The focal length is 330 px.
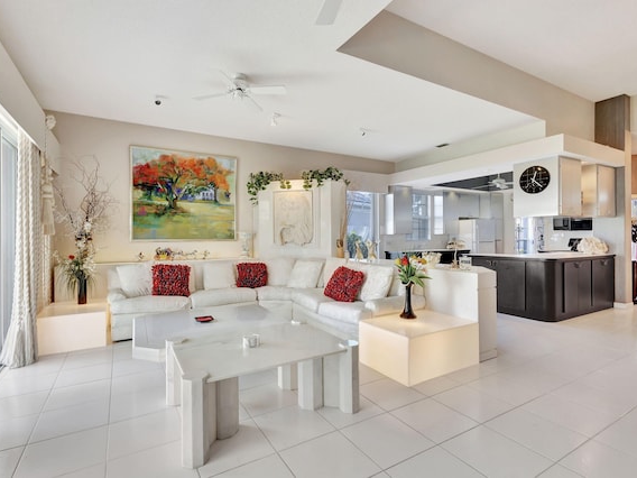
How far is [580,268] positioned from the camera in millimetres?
5294

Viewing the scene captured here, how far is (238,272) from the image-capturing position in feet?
16.7

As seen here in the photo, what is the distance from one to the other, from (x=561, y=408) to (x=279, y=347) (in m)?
2.12

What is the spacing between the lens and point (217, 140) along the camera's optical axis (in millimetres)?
5620

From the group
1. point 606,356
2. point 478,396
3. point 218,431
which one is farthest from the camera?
point 606,356

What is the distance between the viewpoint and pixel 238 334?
2649 millimetres

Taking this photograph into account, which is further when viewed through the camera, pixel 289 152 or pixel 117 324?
pixel 289 152

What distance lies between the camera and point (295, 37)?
110 inches

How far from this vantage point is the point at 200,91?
3.87 metres

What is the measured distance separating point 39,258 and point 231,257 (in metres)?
2.61

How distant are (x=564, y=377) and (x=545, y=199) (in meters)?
3.07

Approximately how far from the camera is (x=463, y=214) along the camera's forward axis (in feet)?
29.9

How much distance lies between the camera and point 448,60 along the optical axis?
3.75 meters

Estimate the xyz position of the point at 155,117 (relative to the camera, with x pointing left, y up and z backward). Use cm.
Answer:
(234, 174, -469)

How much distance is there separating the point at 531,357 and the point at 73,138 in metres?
6.32

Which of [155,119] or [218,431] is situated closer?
[218,431]

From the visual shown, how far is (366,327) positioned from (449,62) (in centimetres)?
304

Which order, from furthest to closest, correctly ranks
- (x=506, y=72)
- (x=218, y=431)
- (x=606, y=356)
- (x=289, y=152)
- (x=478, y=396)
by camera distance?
1. (x=289, y=152)
2. (x=506, y=72)
3. (x=606, y=356)
4. (x=478, y=396)
5. (x=218, y=431)

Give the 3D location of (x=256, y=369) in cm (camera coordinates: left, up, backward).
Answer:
(38, -79, -201)

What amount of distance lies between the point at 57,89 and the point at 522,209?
663 centimetres

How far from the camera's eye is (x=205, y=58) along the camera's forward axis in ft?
10.3

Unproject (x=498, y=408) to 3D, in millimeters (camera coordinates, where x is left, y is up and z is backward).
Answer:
(-1321, -1251, -2496)
